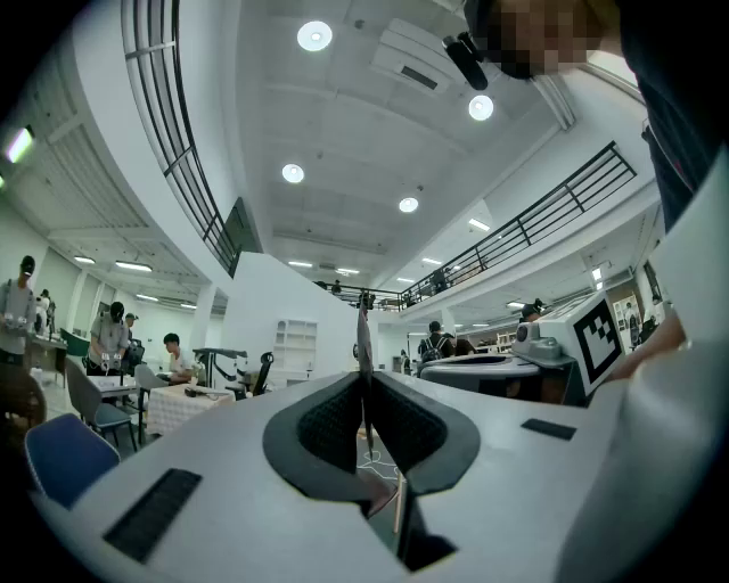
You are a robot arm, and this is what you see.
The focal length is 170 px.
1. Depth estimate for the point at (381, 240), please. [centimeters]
841.2cm.
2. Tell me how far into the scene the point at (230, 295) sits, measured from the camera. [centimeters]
403.6cm.
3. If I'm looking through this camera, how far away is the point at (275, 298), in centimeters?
443.5cm.
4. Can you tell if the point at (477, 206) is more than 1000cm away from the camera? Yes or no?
No.
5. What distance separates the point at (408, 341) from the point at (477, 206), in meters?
6.772m.
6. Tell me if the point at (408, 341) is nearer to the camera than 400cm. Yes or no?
No.
